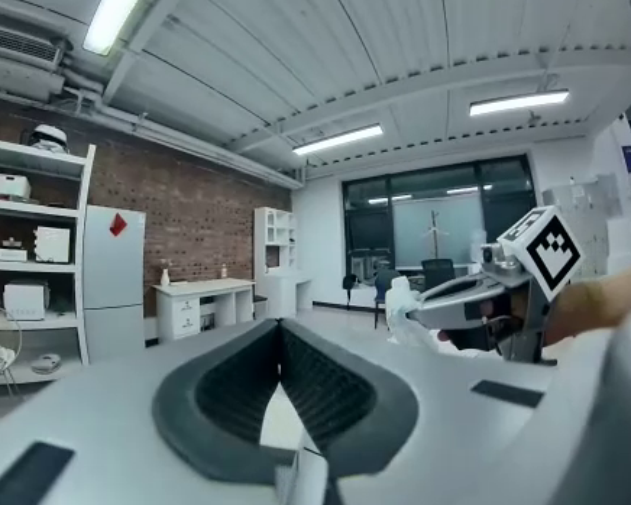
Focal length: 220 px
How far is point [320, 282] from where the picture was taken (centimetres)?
446.3 centimetres
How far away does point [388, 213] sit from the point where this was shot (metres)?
4.233 metres
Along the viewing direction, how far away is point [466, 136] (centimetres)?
312.2 centimetres
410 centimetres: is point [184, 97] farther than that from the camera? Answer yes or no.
No
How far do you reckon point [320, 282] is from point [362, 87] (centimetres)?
346.0 centimetres
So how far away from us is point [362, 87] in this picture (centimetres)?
197.2 centimetres
